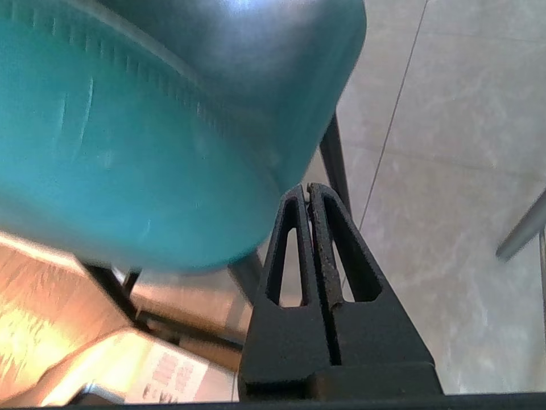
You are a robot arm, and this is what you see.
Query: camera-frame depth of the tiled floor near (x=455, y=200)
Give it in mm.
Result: 940 mm.
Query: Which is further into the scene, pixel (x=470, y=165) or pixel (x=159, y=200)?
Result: Pixel (x=470, y=165).
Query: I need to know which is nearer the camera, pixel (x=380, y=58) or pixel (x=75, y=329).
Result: Pixel (x=75, y=329).
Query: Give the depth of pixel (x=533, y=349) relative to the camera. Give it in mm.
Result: 723 mm.
